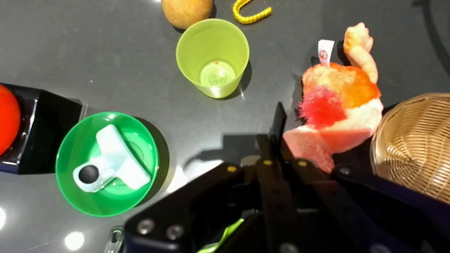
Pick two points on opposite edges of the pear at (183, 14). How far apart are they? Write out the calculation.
Actual size ≈ 6.1 cm
Endpoints: (164, 14), (211, 14)
Apparent size = 211 − 164 = 47 px
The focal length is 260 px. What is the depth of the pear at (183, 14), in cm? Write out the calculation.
Depth = focal length × actual size / apparent size = 260 × 6.1 / 47 = 33.7 cm
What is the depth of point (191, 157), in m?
0.341
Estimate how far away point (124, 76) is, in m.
0.364
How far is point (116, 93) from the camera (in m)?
0.361
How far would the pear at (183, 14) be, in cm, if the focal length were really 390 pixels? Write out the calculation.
Depth = focal length × actual size / apparent size = 390 × 6.1 / 47 = 50.6 cm
